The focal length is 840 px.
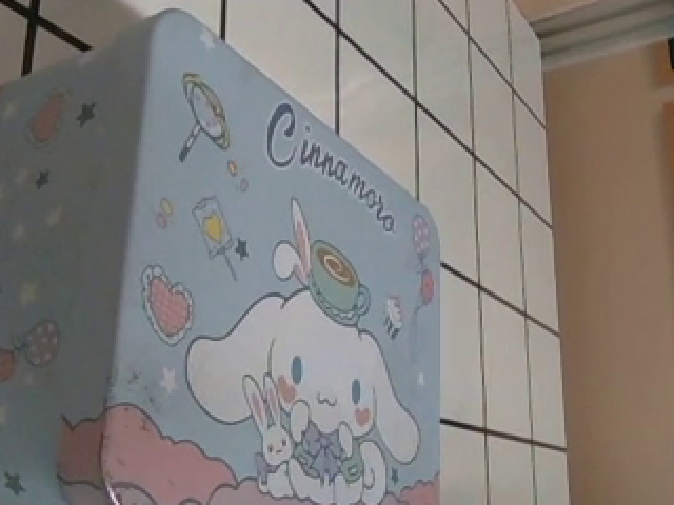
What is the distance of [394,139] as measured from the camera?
507 mm

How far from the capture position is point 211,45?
222 mm

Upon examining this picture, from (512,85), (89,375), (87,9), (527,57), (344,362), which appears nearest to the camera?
(89,375)

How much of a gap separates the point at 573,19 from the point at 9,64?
28.36 inches

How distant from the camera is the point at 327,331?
0.254 meters

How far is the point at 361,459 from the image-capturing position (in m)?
0.262

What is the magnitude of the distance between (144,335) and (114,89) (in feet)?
0.211

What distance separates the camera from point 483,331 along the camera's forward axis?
0.592m

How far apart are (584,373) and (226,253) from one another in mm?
628

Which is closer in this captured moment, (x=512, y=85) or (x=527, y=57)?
(x=512, y=85)

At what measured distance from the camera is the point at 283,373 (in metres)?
0.230

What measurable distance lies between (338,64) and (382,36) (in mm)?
69

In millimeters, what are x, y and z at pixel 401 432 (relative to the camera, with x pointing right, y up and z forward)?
(22, -62, 288)

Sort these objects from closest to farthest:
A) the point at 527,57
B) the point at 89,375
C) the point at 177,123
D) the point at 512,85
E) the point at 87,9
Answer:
the point at 89,375 → the point at 177,123 → the point at 87,9 → the point at 512,85 → the point at 527,57

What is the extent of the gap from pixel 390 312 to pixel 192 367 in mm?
111

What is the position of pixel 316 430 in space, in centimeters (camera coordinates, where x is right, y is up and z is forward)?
(-0.6, -5.2, 24.2)

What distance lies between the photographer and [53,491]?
0.177 m

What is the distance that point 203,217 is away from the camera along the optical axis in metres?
0.208

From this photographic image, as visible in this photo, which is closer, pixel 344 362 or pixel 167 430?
pixel 167 430

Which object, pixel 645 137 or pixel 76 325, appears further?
pixel 645 137

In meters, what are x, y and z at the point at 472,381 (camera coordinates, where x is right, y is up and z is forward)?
(0.089, -0.086, 0.562)

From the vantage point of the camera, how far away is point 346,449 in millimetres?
255

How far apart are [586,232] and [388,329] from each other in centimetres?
58.0
